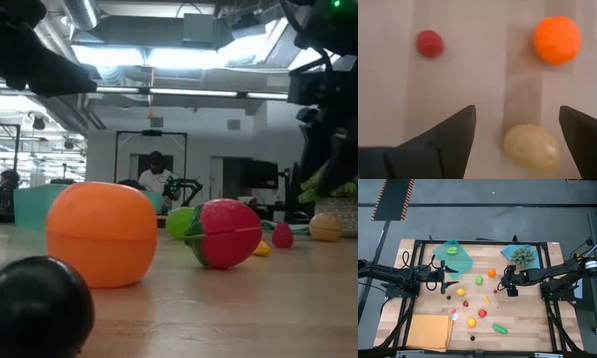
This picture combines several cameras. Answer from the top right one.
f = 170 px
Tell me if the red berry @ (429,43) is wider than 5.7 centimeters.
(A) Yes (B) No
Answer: B
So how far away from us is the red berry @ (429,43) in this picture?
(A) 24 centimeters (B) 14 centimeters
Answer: B
